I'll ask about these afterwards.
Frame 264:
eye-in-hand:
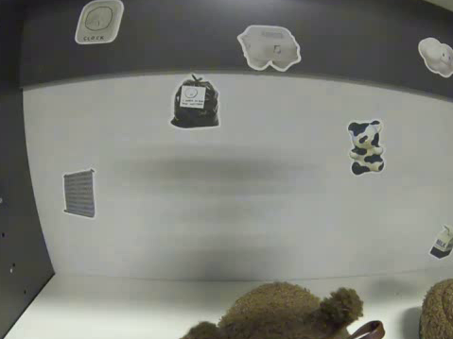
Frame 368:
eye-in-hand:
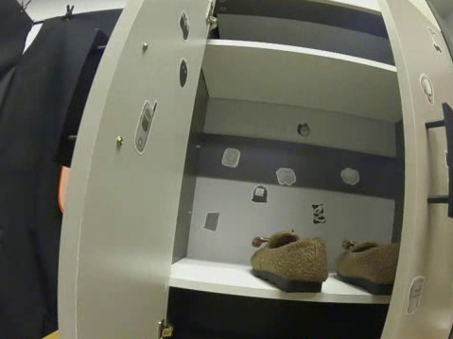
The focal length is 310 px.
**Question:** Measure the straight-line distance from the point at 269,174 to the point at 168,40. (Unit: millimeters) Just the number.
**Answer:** 500

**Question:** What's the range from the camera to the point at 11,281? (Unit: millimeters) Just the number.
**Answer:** 778

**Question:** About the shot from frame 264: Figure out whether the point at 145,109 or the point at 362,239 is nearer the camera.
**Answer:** point at 145,109

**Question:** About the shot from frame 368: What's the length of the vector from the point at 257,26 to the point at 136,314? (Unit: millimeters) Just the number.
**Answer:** 714

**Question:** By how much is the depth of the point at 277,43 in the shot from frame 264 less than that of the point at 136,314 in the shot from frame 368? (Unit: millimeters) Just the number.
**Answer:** 45

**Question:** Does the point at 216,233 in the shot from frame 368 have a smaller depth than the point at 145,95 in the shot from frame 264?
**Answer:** no

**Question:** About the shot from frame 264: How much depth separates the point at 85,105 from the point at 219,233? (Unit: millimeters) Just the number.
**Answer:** 51

